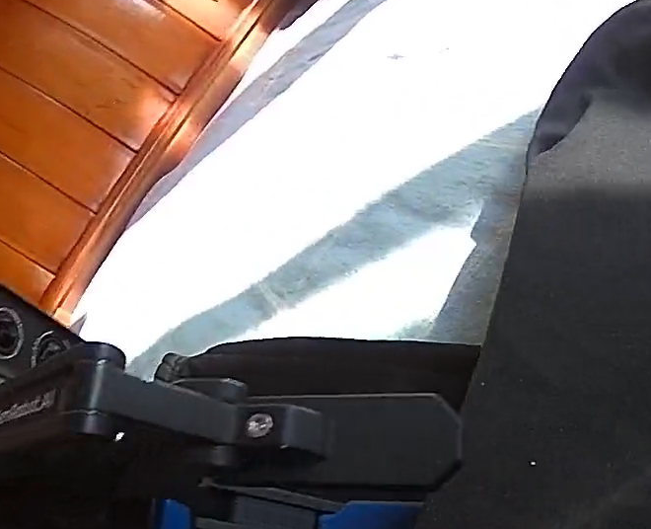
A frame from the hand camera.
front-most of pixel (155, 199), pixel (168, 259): Pixel (168, 259).
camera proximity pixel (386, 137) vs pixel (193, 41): Pixel (386, 137).
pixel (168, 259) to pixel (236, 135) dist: 21 cm.
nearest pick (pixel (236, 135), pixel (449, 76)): Pixel (449, 76).
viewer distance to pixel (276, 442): 16 cm.
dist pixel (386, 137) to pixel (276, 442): 40 cm.
